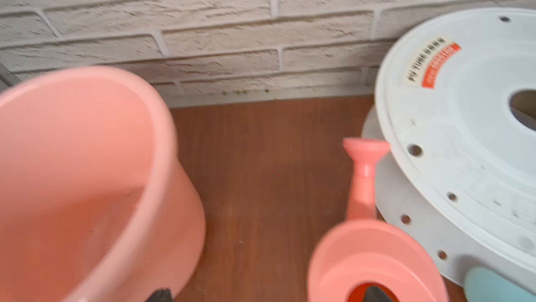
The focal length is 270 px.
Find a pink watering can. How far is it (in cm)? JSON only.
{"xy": [365, 253], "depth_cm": 20.6}
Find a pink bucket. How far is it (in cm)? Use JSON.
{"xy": [45, 217], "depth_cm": 29.4}
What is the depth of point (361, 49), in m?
0.404
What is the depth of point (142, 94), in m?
0.229
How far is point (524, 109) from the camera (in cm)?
28.3
